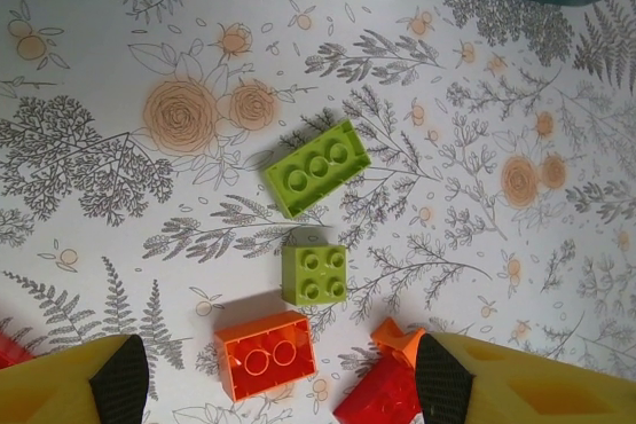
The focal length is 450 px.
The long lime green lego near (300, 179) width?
Around 3cm across.
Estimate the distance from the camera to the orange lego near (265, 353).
23cm from the camera.
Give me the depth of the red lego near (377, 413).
It's 26cm away.
